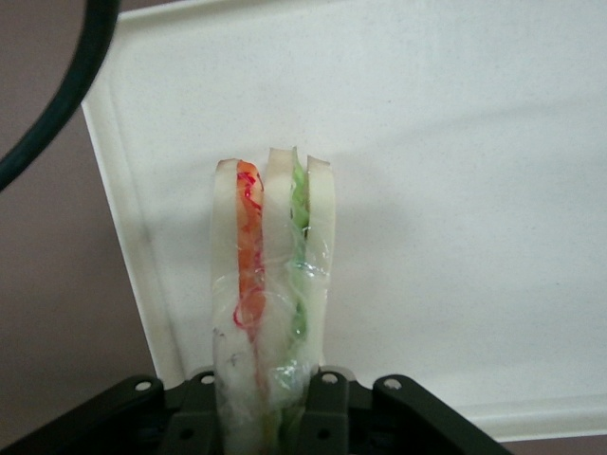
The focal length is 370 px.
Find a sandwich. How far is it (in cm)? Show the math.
Pixel: (270, 284)
Edges: (212, 301), (326, 301)
Size in pixels = 326 - 212 = 114 px
Actual size ≈ 4.2 cm
Distance from the camera = focal length × actual size / size in pixels = 370 × 4.2 / 114 = 13.6 cm
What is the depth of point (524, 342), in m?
0.217
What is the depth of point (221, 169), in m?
0.156
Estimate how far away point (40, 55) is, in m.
0.198
